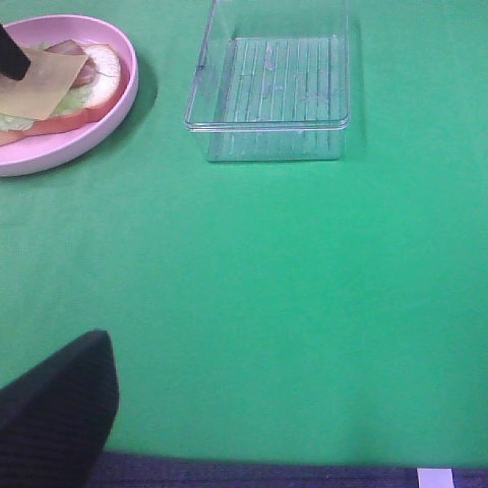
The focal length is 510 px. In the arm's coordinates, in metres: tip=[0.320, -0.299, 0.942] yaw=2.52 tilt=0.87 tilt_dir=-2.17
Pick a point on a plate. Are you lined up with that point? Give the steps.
Plate: at (37, 164)
Spot straight below the gripper: (298, 448)
Error right in the picture ≈ -0.218 m
Error up in the picture ≈ 0.222 m
Picture right, in the arm's axes = (cos(yaw), sin(yaw)) = (cos(2.52), sin(2.52)) = (-0.813, 0.582)
Picture up, in the arm's axes = (-sin(yaw), cos(yaw)) = (-0.582, -0.813)
Move = error right · picture right + error up · picture up = -0.218 · (-0.813, 0.582) + 0.222 · (-0.582, -0.813) = (0.048, -0.307) m
New position = tip + move = (0.320, -0.299) + (0.048, -0.307) = (0.368, -0.606) m
Length of the move = √(0.048² + (-0.307)²) = 0.311 m
Lined up (within 0.02 m)? 0.311 ≥ 0.02, so no
